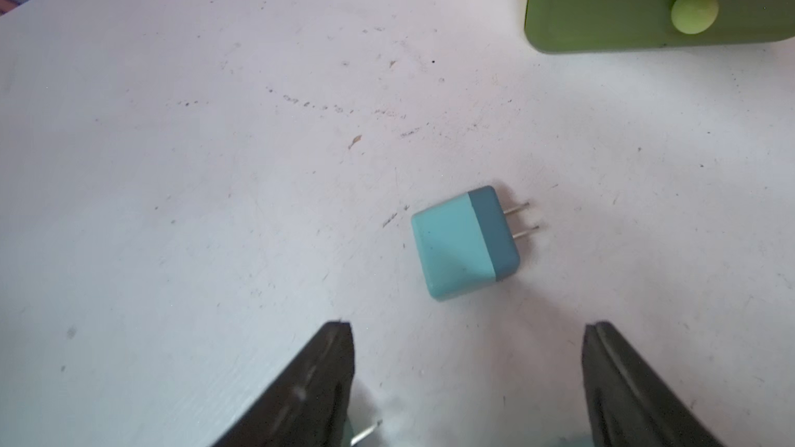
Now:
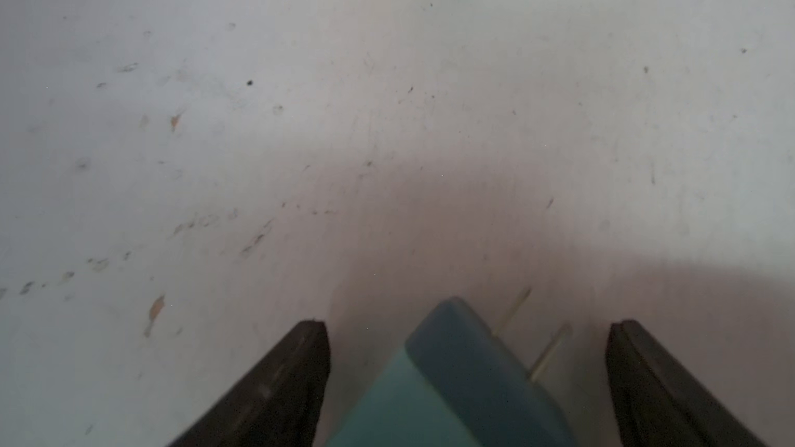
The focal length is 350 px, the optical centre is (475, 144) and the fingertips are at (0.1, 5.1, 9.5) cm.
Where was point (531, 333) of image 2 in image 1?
[520, 224]
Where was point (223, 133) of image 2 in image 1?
[412, 79]
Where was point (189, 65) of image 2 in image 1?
[408, 40]
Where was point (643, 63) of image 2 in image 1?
[639, 145]
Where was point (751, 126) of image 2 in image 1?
[683, 203]
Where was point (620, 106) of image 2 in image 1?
[615, 160]
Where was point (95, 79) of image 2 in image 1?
[363, 27]
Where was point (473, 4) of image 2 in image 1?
[561, 74]
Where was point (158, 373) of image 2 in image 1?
[348, 166]
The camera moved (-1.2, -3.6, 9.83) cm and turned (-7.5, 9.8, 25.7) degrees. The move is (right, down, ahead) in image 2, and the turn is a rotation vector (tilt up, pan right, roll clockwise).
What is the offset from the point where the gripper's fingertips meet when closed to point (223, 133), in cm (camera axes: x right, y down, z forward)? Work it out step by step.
In image 1: (412, 79)
Lens distortion: small
With the camera's turn undone = (412, 79) rotated by (7.5, -9.8, -25.7) degrees = (312, 78)
Disparity in x = 312 − 223 = 89 px
Pixels from centre = 312 − 475 = -163 px
Depth = (focal length × move right − pixels from centre × move ahead) ÷ disparity = (350 × (-1.2) − (-163) × 9.83) ÷ 89 = (-420 − (-1602.29)) ÷ 89 = 1182.29 ÷ 89 = 13.3 cm
Right of the camera = (x − centre x) × depth ÷ focal length = (223 − 475) × 13.3 ÷ 350 = -9.6 cm
Down from the camera = (y − centre y) × depth ÷ focal length = (133 − 144) × 13.3 ÷ 350 = -0.4 cm
Offset = (right, down, depth) − fingertips = (-9.6, -0.4, 13.3) − (0.1, 5.1, 9.5) = (-9.7, -5.5, 3.8) cm
Is that point where the fingertips would close? no
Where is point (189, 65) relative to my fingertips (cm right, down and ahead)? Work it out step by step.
In image 1: (408, 40)
Lens distortion: small, but non-square pixels can throw off triangulation
Estimated depth ≈ 13.6 cm
Right of the camera ≈ -11.1 cm
Down from the camera ≈ -2.9 cm
Offset = (right, down, depth) − fingertips = (-11.1, -2.9, 13.6) − (0.1, 5.1, 9.5) = (-11.2, -8.0, 4.1) cm
Is that point where the fingertips would close? no
